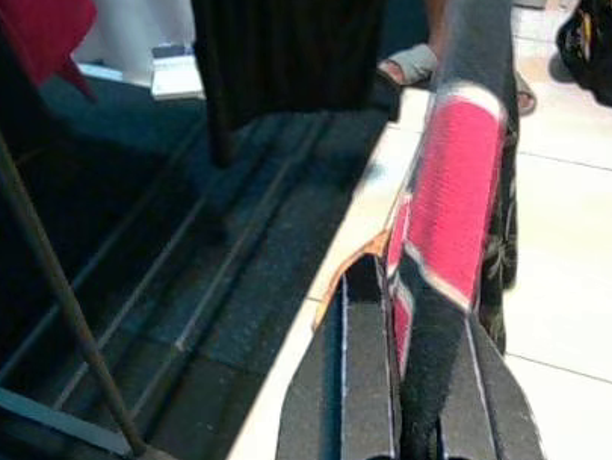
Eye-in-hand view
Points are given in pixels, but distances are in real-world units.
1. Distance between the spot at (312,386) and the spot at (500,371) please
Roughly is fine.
About 0.02 m.
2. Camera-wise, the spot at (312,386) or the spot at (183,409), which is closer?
The spot at (312,386) sits closer.
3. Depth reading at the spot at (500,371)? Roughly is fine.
I'd say 0.08 m.
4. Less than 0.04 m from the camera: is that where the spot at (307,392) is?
no
